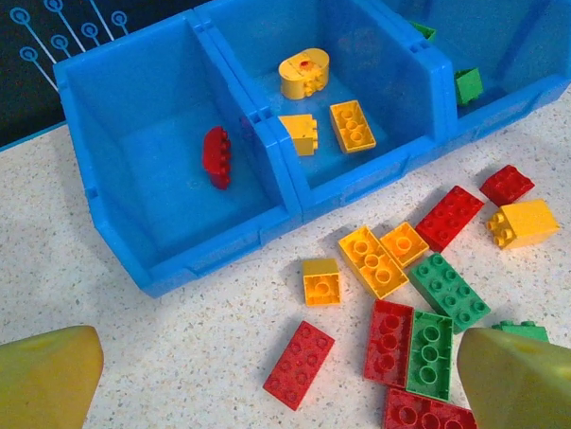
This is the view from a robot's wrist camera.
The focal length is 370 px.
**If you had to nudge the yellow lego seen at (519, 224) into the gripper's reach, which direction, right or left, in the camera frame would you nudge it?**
left

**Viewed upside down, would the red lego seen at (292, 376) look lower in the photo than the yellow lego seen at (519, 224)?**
no

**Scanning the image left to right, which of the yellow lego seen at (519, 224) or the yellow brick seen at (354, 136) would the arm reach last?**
the yellow lego

